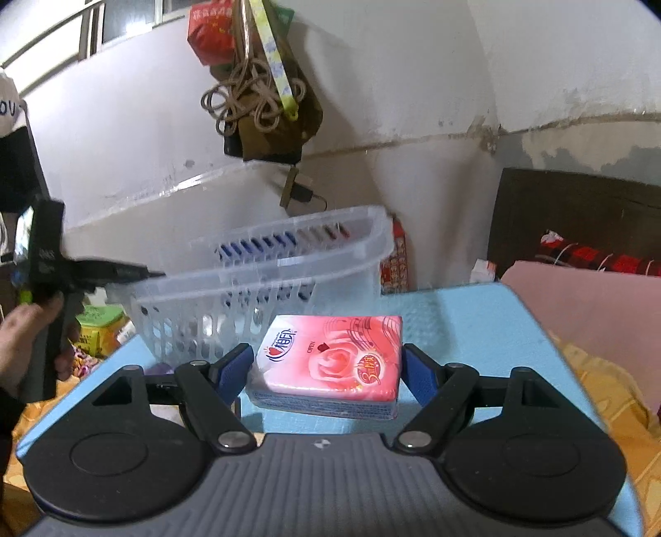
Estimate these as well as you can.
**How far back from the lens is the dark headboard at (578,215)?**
66.8 centimetres

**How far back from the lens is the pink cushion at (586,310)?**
48.5 centimetres

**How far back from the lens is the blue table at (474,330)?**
28.9 centimetres

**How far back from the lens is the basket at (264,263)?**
19.6 centimetres

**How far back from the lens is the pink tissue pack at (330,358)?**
12.1 centimetres

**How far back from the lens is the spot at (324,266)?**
18.9 centimetres

